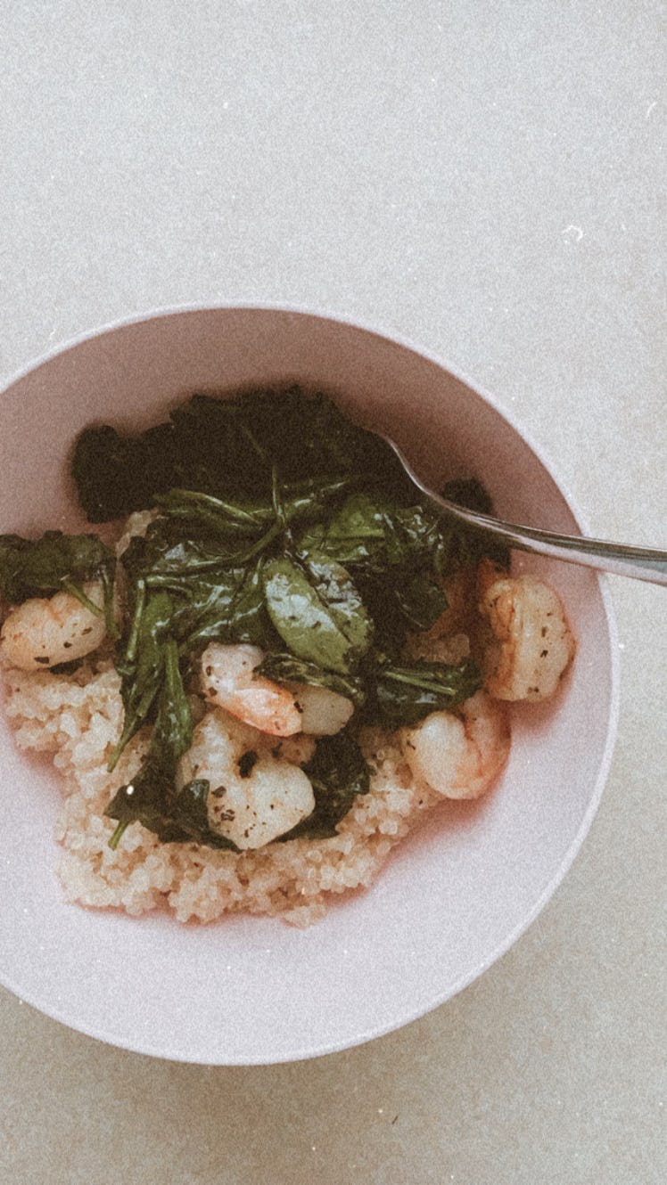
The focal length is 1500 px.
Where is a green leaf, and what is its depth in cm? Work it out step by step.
Pixel: (317, 611)
Opposite edges: (275, 559), (358, 661)
Size in pixels = sqrt((358 - 275)^2 + (661 - 559)^2) = 132 px
Real size ≈ 3.2 cm
Depth = focal length * real size / size in pixels = 1500 * 3.2 / 132 = 36.4 cm
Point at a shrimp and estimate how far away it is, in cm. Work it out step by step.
Pixel: (268, 695)
Opposite edges: (201, 666), (341, 726)
Size in pixels = sqrt((341 - 201)^2 + (726 - 666)^2) = 152 px
Real size ≈ 3.7 cm
Depth = focal length * real size / size in pixels = 1500 * 3.7 / 152 = 36.5 cm
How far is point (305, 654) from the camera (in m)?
0.36
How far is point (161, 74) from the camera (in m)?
0.41
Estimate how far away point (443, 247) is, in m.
0.41
